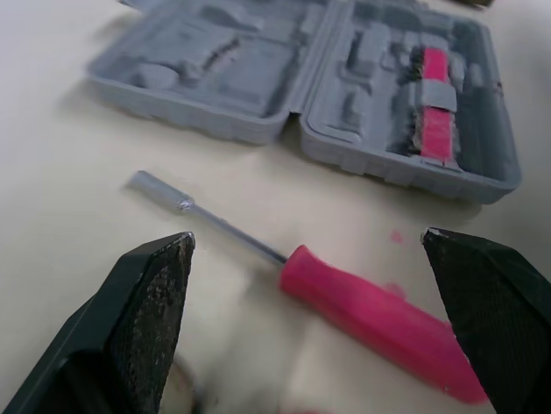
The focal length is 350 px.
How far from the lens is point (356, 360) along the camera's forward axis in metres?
0.127

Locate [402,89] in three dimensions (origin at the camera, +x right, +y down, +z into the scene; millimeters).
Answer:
(87, -80, 234)

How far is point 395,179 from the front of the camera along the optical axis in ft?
0.611

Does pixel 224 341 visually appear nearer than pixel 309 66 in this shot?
Yes

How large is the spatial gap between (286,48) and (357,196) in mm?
140

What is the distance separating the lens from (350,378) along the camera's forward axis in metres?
0.123

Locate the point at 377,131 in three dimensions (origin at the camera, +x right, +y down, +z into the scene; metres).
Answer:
(0.060, -0.045, 0.201)

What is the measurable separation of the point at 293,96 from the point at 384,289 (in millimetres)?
125

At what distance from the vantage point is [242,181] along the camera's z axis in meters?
0.173

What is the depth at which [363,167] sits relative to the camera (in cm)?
18.4

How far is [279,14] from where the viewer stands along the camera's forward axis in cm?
28.7

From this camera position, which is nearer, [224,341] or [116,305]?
[116,305]

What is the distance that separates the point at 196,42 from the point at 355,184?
0.159 m

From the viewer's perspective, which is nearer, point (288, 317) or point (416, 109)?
point (288, 317)

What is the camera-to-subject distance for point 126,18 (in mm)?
256

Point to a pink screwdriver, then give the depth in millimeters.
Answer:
(373,317), 129 millimeters

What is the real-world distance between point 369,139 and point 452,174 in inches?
1.89

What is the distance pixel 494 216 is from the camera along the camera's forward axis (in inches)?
7.09
